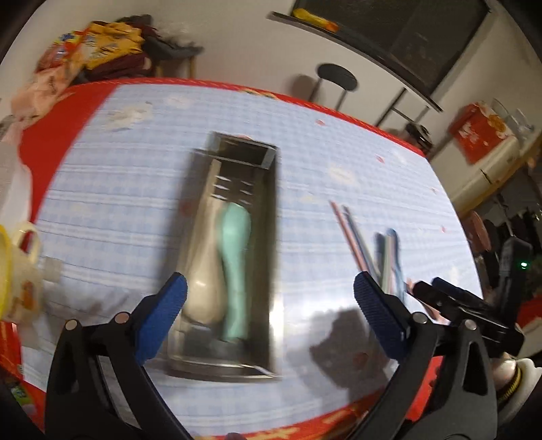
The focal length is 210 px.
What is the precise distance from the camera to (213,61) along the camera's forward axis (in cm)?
88.8

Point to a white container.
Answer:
(14, 190)

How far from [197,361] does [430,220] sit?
56.9 cm

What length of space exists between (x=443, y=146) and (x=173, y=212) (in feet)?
8.22

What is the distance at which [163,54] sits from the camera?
56.8 centimetres

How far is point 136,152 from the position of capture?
9.96 inches

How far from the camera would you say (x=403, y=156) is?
1.816ft

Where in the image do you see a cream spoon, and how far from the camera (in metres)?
(203, 271), 0.190 metres

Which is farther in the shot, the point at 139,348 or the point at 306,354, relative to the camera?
the point at 306,354

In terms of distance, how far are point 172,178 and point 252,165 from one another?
120mm

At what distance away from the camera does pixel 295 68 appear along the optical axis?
0.99m

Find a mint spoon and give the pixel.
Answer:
(235, 244)

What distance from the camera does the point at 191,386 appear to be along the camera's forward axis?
0.467ft

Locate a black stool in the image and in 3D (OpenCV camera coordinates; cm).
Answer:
(337,78), at (35.4, -74.1, 89.3)

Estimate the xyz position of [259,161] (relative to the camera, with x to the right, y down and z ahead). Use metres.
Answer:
(-0.016, -0.082, 0.301)

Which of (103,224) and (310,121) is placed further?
(310,121)

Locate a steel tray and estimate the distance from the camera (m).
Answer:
(271,237), 0.219 m

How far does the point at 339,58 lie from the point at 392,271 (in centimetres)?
124.2

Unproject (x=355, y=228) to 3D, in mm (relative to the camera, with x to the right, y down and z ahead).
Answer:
(135, 17, 314)

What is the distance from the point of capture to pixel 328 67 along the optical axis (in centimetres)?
86.4

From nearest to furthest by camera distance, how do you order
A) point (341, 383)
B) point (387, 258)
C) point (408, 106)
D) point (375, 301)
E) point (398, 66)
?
point (375, 301) → point (341, 383) → point (387, 258) → point (398, 66) → point (408, 106)

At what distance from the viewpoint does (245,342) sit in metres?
0.18
